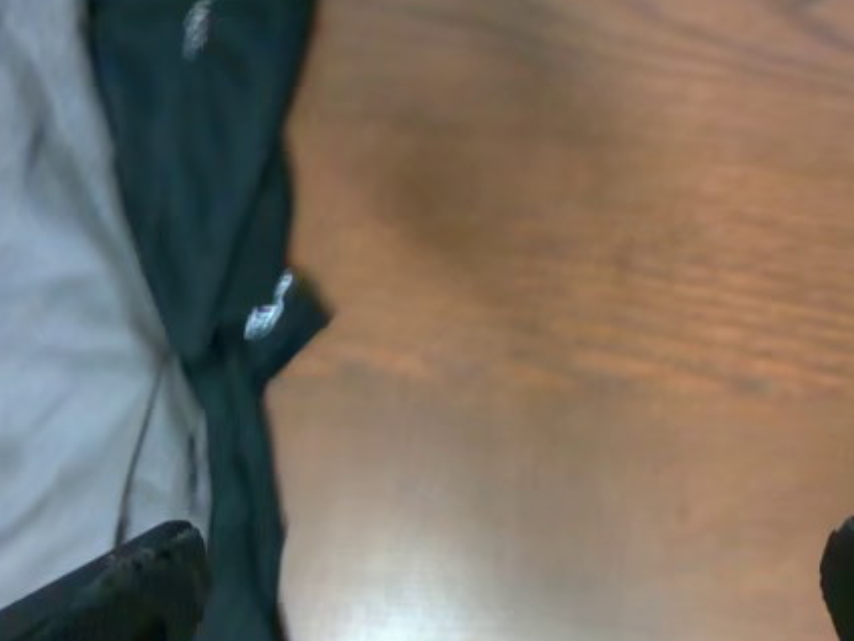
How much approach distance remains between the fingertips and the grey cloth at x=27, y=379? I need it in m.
0.194
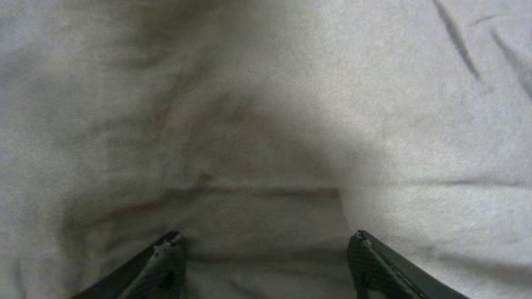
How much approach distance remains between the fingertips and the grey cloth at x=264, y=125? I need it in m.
0.037
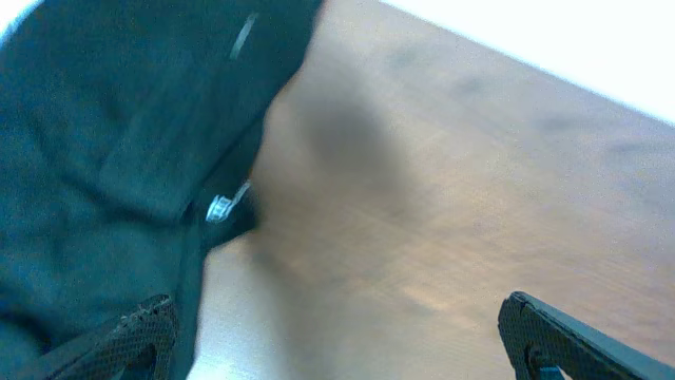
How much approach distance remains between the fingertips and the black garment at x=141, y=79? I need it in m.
0.216
